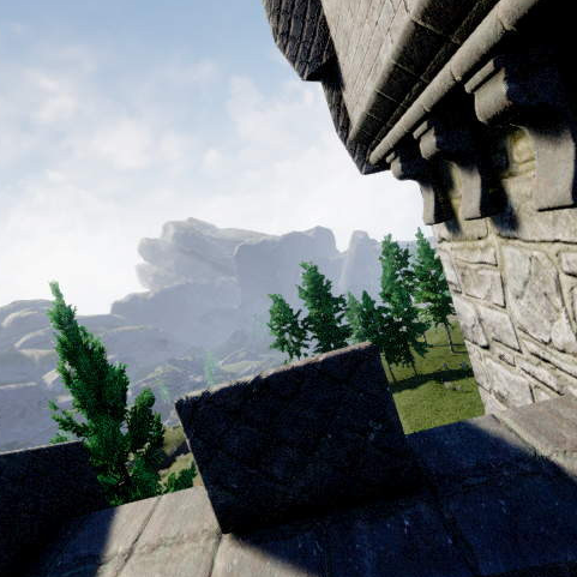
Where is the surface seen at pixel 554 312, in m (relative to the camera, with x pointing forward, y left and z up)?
(2.90, -1.85, -0.17)

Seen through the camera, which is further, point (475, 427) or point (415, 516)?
point (475, 427)

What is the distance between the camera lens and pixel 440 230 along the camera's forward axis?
4.52 meters

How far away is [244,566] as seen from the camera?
7.28 feet

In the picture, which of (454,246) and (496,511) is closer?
(496,511)

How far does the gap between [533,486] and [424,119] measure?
251 centimetres

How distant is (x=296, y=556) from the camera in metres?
2.20

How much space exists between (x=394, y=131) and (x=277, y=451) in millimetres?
2931

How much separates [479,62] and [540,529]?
235 cm

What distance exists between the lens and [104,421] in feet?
27.7

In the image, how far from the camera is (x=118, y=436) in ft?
28.3

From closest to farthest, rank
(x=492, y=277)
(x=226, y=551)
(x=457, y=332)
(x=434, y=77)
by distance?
(x=226, y=551) < (x=434, y=77) < (x=492, y=277) < (x=457, y=332)

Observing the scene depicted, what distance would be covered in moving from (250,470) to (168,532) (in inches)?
35.4

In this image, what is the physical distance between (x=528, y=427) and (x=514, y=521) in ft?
2.92

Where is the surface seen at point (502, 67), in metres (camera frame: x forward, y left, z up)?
(2.04, -1.04, 1.09)

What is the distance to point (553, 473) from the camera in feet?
7.63

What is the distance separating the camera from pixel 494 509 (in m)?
2.18

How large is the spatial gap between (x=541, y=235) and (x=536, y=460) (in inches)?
56.3

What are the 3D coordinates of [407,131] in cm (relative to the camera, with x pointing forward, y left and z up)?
(338, -98, 132)

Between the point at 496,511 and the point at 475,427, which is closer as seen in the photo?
the point at 496,511

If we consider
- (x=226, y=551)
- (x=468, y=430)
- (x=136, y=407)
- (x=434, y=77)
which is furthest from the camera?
(x=136, y=407)

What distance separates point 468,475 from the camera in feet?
8.16

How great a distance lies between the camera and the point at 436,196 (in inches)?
160
